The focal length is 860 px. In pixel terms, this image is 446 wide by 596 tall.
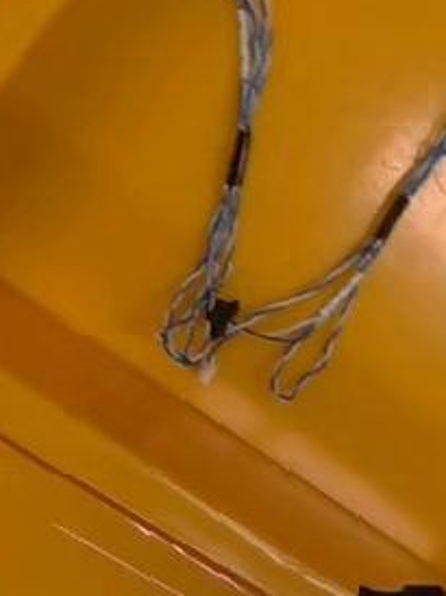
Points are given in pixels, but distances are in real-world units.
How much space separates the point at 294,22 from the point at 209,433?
0.15 metres

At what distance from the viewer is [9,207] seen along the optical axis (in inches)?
11.05

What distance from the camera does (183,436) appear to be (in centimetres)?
29.1

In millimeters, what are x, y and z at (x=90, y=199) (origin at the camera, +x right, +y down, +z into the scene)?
(-45, -34, 287)

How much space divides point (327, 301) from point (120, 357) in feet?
0.26

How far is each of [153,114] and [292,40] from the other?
0.05 m

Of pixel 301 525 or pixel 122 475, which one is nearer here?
pixel 122 475

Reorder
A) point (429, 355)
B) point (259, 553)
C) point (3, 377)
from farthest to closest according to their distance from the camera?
1. point (429, 355)
2. point (259, 553)
3. point (3, 377)

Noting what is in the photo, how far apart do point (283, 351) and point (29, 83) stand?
0.13 meters

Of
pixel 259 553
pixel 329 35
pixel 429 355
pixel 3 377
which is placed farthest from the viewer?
pixel 429 355

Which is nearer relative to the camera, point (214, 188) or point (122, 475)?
point (122, 475)

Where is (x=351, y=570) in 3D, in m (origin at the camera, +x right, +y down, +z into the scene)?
(0.042, 0.089, 0.298)

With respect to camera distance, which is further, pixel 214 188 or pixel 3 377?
pixel 214 188

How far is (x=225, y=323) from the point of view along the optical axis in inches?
12.13

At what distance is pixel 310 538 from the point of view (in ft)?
0.98

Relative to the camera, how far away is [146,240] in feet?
0.97

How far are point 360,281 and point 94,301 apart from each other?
0.316 ft

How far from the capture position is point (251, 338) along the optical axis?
0.32 m

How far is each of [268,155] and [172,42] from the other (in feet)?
0.17

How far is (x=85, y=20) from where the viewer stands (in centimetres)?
26.7

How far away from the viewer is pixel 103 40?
0.888 feet

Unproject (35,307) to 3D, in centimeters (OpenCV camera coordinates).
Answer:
(-6.4, 0.3, 29.1)

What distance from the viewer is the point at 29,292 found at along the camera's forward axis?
0.29 metres
